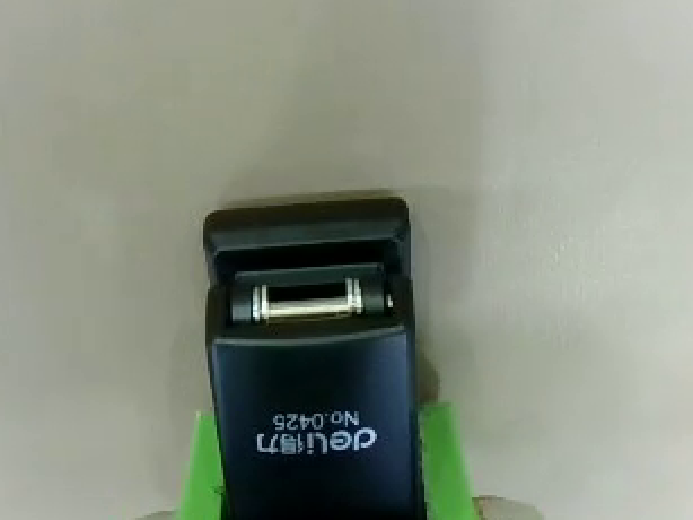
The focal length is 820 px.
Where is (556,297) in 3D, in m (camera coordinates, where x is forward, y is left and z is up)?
(0.146, -0.038, -0.007)

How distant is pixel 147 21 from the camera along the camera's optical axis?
11.5cm

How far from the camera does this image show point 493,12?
0.117 meters

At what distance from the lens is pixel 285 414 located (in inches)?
4.20

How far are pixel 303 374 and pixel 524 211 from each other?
5.2cm

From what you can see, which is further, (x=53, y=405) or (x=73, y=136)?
(x=53, y=405)

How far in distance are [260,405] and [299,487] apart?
0.045 ft

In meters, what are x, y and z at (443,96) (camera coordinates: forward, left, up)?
(0.124, -0.015, 0.025)

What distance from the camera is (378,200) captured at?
0.129m

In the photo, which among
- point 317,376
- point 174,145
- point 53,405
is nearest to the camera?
point 317,376

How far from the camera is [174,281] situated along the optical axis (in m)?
0.140

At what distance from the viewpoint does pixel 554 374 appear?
0.512 feet

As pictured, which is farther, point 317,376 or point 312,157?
point 312,157

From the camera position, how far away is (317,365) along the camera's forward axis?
0.343 feet

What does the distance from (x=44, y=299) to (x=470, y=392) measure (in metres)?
0.083

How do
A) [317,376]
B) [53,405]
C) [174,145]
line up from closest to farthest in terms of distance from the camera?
[317,376]
[174,145]
[53,405]

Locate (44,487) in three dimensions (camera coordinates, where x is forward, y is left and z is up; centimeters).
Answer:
(17.0, 6.6, -5.1)

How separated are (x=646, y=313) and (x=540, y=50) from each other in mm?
57

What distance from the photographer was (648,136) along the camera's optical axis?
0.129 m

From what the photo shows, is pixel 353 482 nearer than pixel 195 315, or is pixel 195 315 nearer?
pixel 353 482

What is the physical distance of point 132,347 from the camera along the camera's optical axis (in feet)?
0.485

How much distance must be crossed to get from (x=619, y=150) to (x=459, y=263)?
3.3 cm
